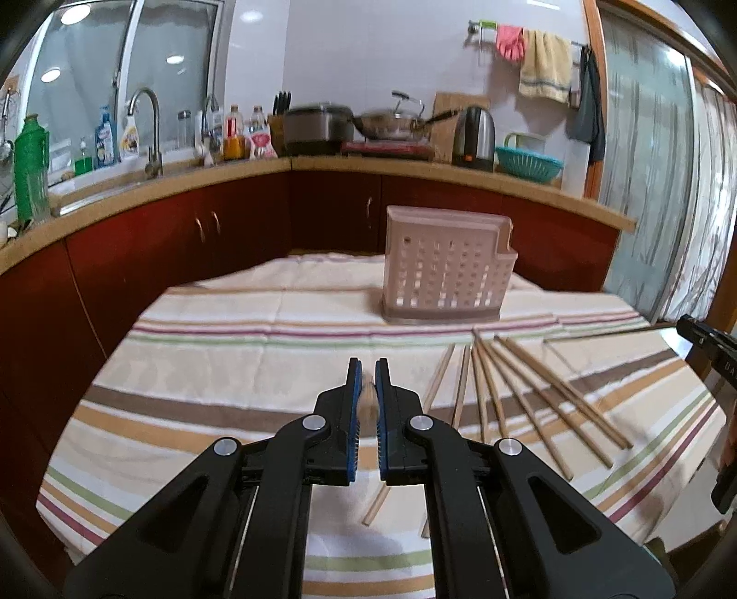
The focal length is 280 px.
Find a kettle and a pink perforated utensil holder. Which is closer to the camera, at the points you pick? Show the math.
Kettle: pixel (474, 140), depth: about 75.2 cm
Pink perforated utensil holder: pixel (449, 263), depth: about 34.6 cm
Comparison: 34.6 < 75.2
Closer to the camera: pink perforated utensil holder
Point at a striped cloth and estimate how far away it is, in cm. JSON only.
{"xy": [239, 354], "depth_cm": 31.1}
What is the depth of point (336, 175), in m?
0.86
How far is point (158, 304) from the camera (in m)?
0.39
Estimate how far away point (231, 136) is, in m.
1.00
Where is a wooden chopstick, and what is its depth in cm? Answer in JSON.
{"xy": [564, 387], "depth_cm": 27.5}
